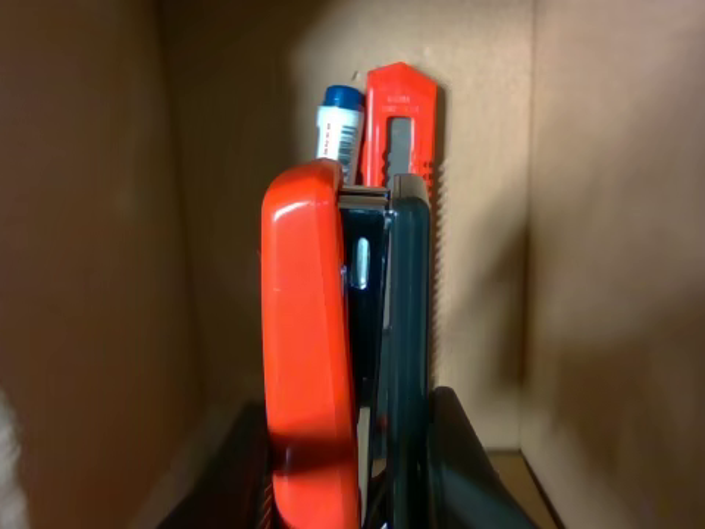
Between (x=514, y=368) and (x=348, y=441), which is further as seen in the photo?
(x=514, y=368)

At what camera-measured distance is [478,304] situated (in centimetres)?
18.4

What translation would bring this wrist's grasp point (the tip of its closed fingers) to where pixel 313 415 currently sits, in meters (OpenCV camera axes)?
(-0.006, -0.011, -0.022)

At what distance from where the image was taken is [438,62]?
0.542ft

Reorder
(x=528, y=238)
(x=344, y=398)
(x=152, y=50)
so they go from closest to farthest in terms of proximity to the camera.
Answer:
(x=344, y=398) → (x=152, y=50) → (x=528, y=238)

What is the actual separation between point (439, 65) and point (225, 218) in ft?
0.31

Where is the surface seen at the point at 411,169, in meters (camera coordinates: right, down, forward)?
(0.021, -0.033, 0.166)

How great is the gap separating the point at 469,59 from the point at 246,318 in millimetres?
125

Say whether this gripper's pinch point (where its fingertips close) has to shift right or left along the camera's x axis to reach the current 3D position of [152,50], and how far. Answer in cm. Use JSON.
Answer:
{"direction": "left", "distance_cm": 6.7}

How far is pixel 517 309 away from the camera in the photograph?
184 mm

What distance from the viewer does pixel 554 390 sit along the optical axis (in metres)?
0.17

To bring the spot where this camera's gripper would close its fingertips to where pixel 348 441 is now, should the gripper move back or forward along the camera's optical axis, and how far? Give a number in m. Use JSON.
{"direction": "back", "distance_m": 0.021}

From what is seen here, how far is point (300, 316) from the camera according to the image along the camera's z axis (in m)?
0.07

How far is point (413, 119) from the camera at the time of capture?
6.45 inches

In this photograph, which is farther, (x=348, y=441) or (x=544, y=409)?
(x=544, y=409)

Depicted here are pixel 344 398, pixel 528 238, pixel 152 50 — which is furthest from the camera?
pixel 528 238

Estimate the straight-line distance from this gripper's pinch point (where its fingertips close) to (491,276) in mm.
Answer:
106

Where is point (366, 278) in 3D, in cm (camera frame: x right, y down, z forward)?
(0.2, 0.2, 7.8)

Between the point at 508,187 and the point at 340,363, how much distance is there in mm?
124

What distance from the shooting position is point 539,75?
0.16 metres

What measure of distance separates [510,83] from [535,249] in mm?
60

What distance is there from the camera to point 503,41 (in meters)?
0.16

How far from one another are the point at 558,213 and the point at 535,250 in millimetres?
22

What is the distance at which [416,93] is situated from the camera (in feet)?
0.53

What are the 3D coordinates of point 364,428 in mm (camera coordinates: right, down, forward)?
(2, 28, 81)

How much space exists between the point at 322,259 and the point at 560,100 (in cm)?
11.6

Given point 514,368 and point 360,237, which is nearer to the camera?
point 360,237
